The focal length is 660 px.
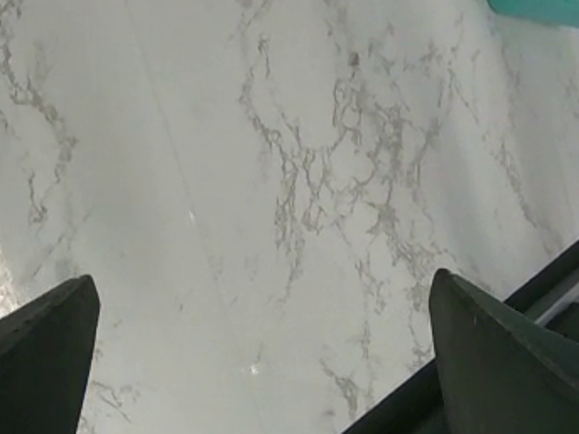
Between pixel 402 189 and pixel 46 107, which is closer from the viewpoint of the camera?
pixel 46 107

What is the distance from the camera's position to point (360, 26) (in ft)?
1.52

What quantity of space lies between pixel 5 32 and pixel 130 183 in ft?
0.30

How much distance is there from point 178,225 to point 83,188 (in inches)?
2.25

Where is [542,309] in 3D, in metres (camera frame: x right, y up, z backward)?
(0.229, -0.084, -0.606)

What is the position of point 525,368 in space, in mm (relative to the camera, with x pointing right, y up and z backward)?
(33, -21, -93)

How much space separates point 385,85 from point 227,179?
0.527ft

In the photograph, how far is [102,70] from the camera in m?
0.33

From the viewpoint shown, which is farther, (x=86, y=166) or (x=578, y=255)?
(x=578, y=255)

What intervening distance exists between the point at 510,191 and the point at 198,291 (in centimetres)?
33.1

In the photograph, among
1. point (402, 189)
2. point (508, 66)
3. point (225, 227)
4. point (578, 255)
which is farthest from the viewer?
point (578, 255)

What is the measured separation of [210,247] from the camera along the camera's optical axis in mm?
371

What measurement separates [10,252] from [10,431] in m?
0.22

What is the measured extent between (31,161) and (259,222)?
0.457 ft

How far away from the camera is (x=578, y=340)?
2.066 ft

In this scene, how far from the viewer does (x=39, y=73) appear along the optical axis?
0.31 meters

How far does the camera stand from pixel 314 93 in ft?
1.41

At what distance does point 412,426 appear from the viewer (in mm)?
479

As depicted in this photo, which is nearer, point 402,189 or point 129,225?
point 129,225

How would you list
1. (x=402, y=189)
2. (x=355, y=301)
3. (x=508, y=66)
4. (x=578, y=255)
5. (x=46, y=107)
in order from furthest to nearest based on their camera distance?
(x=578, y=255) → (x=508, y=66) → (x=402, y=189) → (x=355, y=301) → (x=46, y=107)

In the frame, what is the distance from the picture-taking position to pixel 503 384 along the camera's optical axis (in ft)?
0.33

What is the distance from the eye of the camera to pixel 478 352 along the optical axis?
11.4cm

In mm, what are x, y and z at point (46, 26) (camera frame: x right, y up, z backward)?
(-118, 92, -314)
